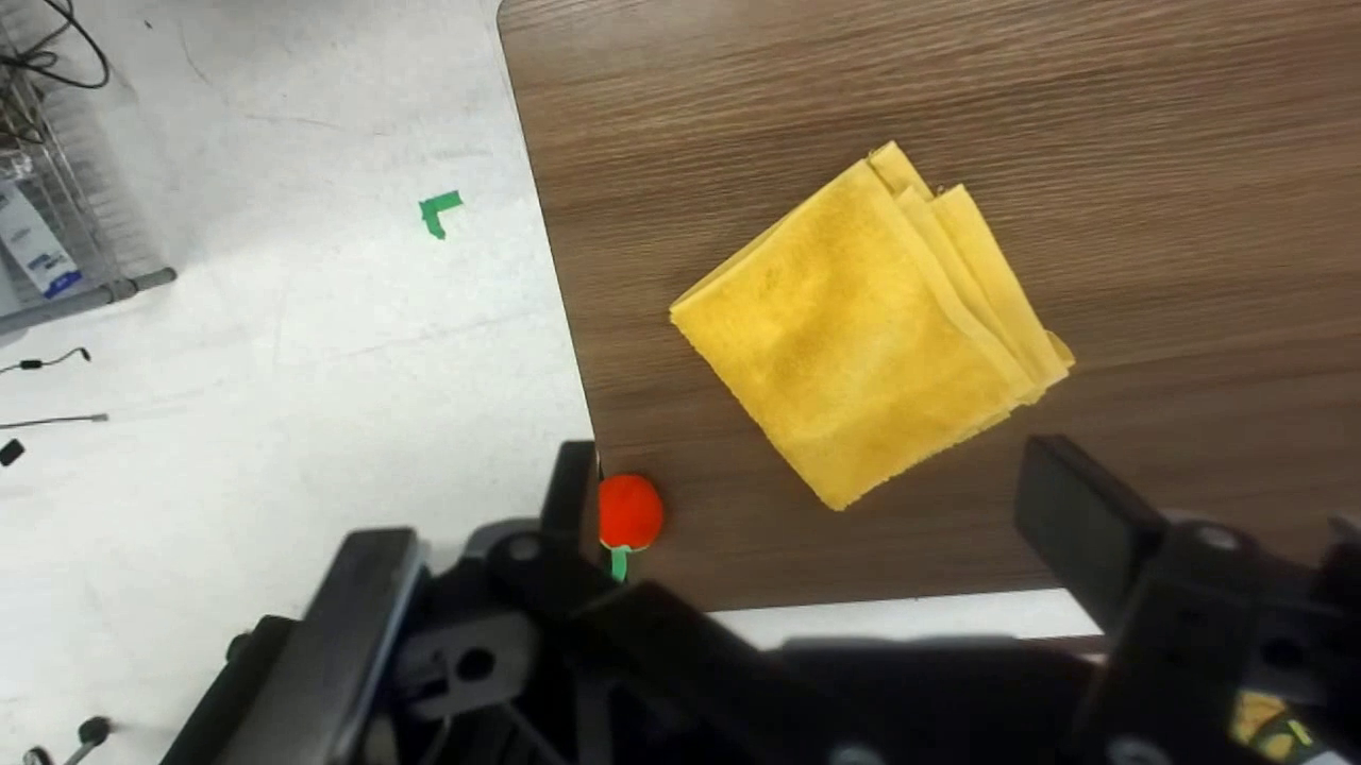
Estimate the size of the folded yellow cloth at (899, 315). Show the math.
Physical size ~ 18.8 cm
Edge pixels: (757, 423), (996, 243)
Size in the image = sqrt((996 - 757)**2 + (423 - 243)**2) = 299 px
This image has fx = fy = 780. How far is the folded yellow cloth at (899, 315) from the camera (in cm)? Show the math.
Distance = focal length * physical size / size in the image = 780 * 18.8 / 299 = 49.0 cm
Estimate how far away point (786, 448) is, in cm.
53.9
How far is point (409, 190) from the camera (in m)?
1.248
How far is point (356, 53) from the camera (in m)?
1.186
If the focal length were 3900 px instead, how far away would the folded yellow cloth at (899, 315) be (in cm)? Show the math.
Distance = focal length * physical size / size in the image = 3900 * 18.8 / 299 = 245.2 cm
